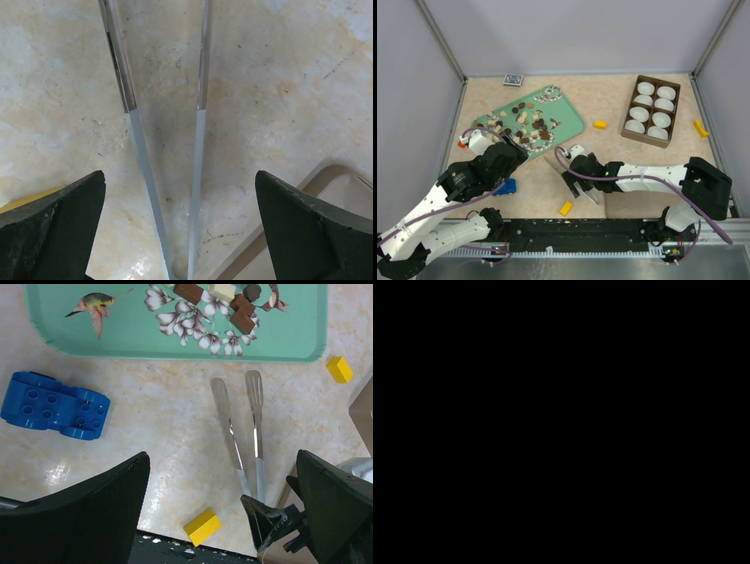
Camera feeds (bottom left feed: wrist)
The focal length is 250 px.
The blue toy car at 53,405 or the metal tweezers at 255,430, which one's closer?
blue toy car
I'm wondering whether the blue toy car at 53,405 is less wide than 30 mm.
no
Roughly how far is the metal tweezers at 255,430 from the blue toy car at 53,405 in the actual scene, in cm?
29.1
